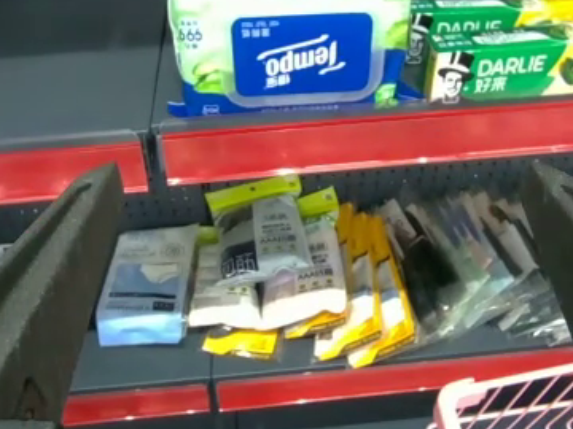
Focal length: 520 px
Depth of the surface at (384, 207) from the viewer?
1) 572 mm 2) 927 mm 3) 2438 mm 4) 1504 mm
2
Which is the closer of the two, the surface at (540, 35) or the surface at (142, 356)?
1) the surface at (142, 356) 2) the surface at (540, 35)
2
Is the surface at (166, 312) set back farther from the camera than the surface at (570, 129)?
1) Yes 2) No
1
Find the real distance, not the image one, between the surface at (274, 339) and the surface at (483, 178).
1) 490 mm 2) 245 mm
1
farther from camera: the surface at (274, 339) or the surface at (483, 178)?
1) the surface at (483, 178) 2) the surface at (274, 339)
1
Kindly provide the distance between the surface at (142, 356) and the surface at (166, 312).
1) 43 mm 2) 75 mm
2
Please compute the straight-line distance between the surface at (540, 35) and the surface at (570, 129).
1) 91 mm 2) 191 mm
1
